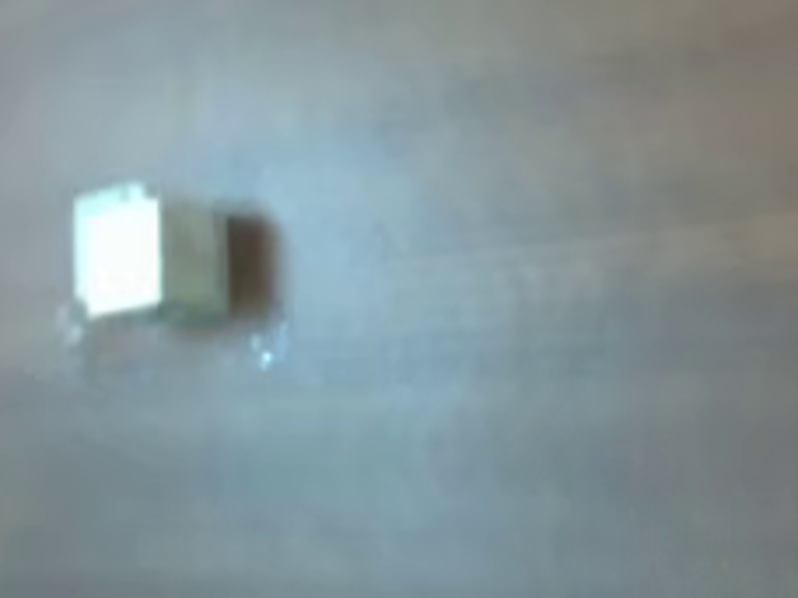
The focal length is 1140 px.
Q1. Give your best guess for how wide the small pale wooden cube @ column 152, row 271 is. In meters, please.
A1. 0.043 m

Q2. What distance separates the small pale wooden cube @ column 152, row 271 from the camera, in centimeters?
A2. 31.2 cm

